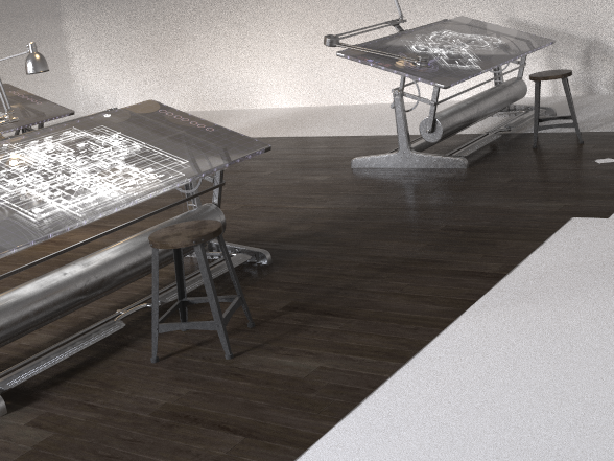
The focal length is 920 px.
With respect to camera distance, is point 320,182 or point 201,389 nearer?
point 201,389

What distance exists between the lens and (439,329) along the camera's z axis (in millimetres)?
3901

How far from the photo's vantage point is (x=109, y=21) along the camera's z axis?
39.0 ft

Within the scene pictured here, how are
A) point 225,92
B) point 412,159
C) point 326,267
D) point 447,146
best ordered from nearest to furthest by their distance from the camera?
point 326,267, point 412,159, point 447,146, point 225,92

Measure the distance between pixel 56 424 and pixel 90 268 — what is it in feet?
3.07

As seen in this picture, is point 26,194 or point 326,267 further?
point 326,267

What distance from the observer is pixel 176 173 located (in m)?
4.59

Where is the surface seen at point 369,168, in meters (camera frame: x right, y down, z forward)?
(0.47, -0.46, 6.94)

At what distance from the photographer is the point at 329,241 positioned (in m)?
5.32

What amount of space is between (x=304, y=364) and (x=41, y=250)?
116 inches

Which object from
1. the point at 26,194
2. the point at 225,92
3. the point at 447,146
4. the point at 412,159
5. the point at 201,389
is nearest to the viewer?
the point at 201,389

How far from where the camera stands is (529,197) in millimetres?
5554

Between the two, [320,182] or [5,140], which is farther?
[320,182]

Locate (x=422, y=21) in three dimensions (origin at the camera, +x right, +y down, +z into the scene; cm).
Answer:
(118, -212, 923)

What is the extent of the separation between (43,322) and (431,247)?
199 centimetres

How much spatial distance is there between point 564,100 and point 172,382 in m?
5.68

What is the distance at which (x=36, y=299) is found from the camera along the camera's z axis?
163 inches

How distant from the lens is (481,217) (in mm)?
5300

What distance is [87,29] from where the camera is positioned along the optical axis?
12.2 m

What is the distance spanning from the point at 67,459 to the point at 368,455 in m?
1.07

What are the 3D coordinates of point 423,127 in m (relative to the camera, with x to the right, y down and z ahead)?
(0.85, -0.75, 6.67)

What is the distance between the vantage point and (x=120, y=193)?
170 inches

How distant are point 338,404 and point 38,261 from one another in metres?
1.55
